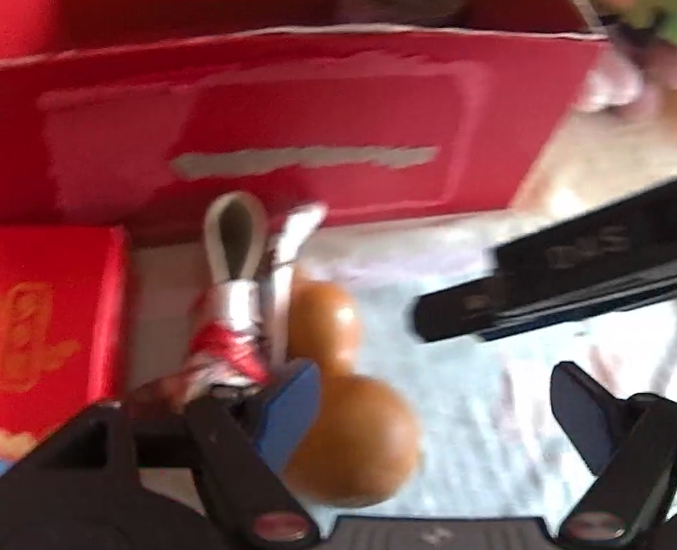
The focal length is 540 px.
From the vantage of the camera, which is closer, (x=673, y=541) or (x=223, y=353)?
(x=673, y=541)

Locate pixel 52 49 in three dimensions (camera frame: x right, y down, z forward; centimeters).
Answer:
(-20.7, -14.8, 31.1)

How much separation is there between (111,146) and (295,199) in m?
0.095

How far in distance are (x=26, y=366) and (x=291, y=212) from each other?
140 mm

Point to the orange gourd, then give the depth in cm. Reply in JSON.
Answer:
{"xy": [353, 409], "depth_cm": 19.9}

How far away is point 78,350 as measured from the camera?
0.658 ft

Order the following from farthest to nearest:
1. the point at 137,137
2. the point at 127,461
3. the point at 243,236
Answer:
1. the point at 243,236
2. the point at 137,137
3. the point at 127,461

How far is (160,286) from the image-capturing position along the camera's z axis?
0.263 metres

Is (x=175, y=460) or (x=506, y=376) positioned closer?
(x=175, y=460)

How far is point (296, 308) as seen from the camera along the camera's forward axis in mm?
228

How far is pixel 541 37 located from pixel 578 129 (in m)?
0.184

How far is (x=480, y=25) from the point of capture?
1.007 feet

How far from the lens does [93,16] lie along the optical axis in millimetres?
330

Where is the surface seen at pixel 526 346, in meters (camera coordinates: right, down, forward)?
(0.097, 0.038, 0.266)

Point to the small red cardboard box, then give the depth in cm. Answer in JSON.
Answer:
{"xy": [33, 337], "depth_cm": 20.1}

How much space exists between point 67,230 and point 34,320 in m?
0.045

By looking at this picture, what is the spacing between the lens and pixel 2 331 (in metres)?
0.200

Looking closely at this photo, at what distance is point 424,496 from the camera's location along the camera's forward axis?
0.227 metres

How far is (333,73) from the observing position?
0.631ft
